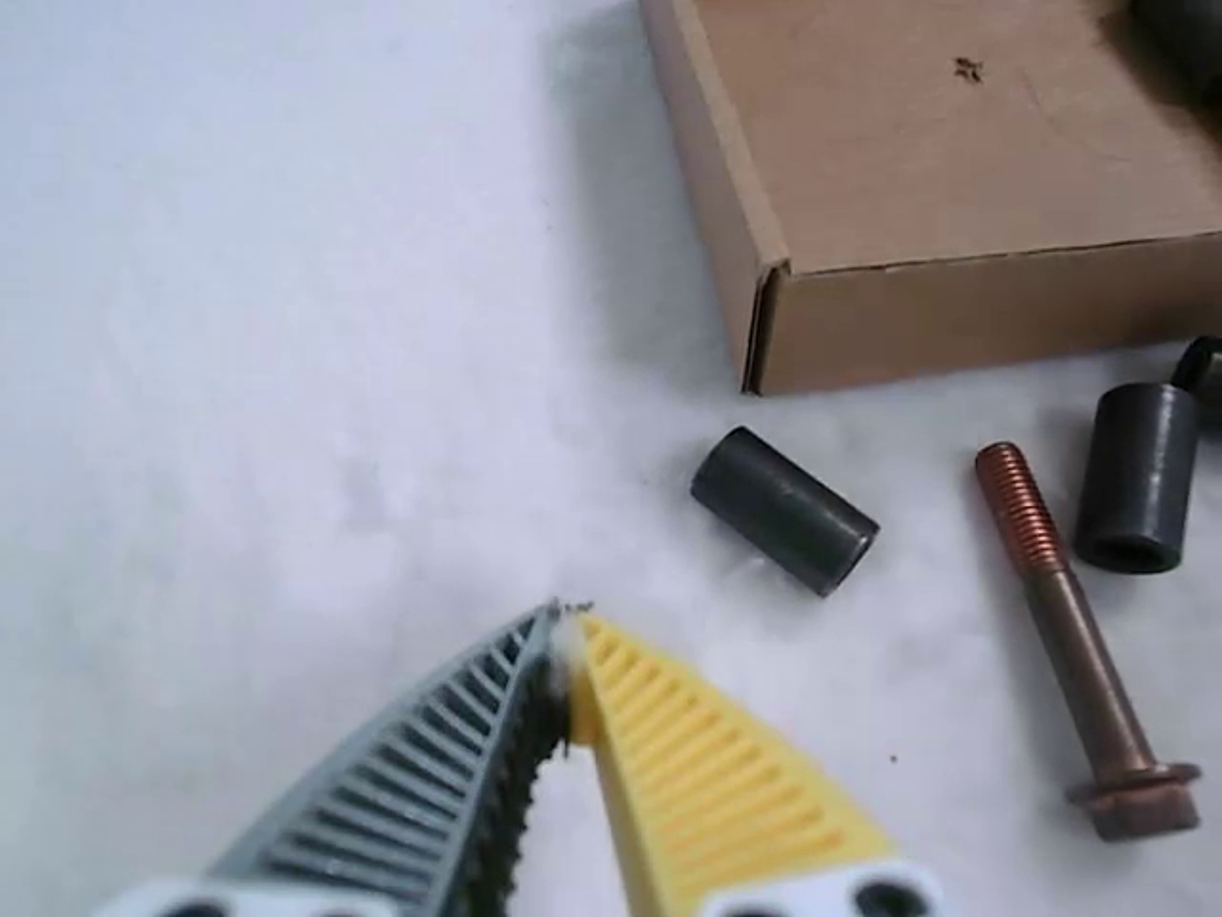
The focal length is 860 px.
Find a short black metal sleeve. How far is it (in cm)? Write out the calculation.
Position in the image: (753, 488)
Opposite edges: (708, 455), (855, 565)
Size in pixels = sqrt((855 - 708)^2 + (565 - 455)^2) = 184 px
Real size ≈ 3.6 cm
Depth = focal length * real size / size in pixels = 860 * 3.6 / 184 = 16.8 cm
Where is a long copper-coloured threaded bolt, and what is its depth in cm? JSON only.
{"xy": [1138, 797], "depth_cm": 14.5}
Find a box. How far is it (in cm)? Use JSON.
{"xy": [948, 182], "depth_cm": 21.9}
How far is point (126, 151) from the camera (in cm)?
26.4
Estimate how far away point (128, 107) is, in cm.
27.3
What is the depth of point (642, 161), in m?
0.241
